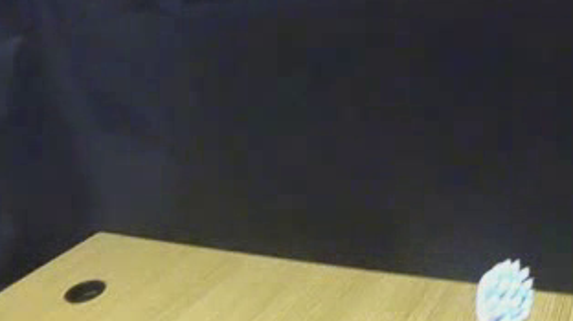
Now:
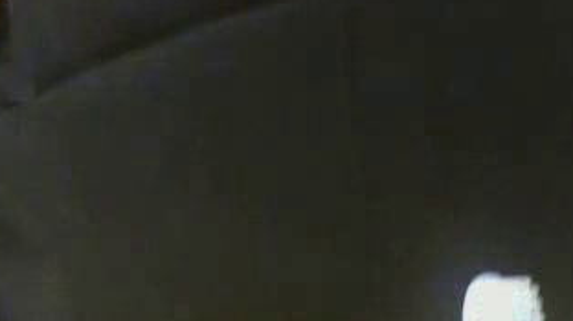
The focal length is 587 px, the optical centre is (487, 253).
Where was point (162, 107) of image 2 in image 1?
[320, 43]
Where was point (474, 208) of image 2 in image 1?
[558, 165]
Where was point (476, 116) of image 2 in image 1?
out of view
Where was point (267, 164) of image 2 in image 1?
[409, 106]
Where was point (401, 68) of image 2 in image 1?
[544, 58]
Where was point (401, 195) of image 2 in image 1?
[518, 150]
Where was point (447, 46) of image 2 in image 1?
out of view
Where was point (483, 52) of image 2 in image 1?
out of view
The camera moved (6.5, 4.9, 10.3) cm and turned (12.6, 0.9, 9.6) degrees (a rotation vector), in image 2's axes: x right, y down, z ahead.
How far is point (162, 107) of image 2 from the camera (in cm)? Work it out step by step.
Match in image 1: (320, 43)
Lens distortion: too large to triangulate
Depth ≈ 35.9 cm
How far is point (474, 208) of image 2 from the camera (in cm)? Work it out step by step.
Match in image 1: (558, 165)
Lens distortion: too large to triangulate
Depth ≈ 36.8 cm
